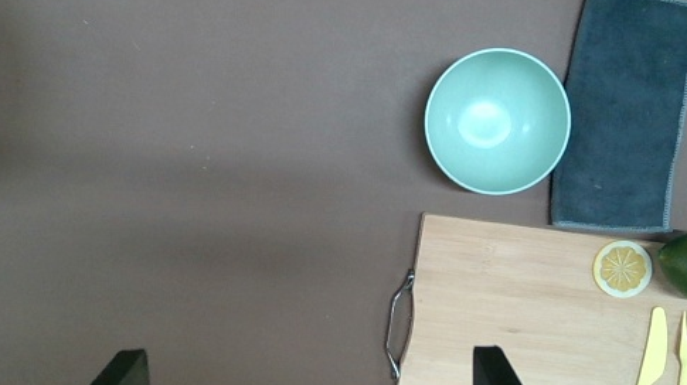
A hand reaching in from which edge of the photo is more likely to knock the soft dark woven cloth @ [636, 40], right or left? right
To get the soft dark woven cloth @ [636, 40] out of the picture by the shortest sideways route, do I slide it left or right? right
Assuming grippers parked at each side edge of the image and the closer one picks things up, will the left gripper pick up the pale grained wooden board @ [513, 288]? no
